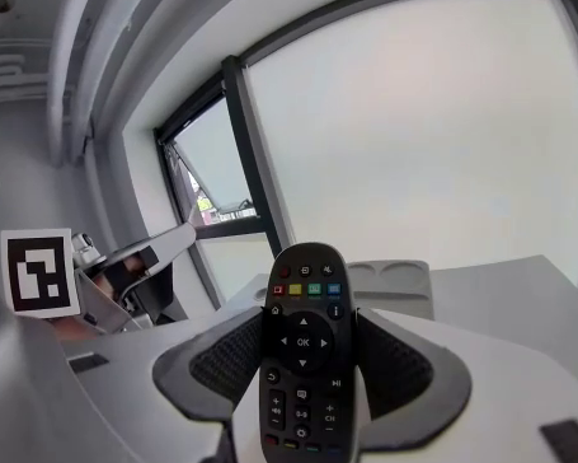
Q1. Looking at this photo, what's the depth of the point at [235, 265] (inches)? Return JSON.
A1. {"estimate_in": 54.5}

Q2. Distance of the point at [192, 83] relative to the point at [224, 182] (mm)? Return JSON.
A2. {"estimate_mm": 718}

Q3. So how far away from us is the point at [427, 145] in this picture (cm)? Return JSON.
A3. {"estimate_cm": 56.2}

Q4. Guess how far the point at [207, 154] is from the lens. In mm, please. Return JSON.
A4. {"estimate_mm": 1292}

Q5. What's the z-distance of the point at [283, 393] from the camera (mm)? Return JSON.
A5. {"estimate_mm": 95}

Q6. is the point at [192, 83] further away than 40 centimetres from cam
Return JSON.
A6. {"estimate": true}

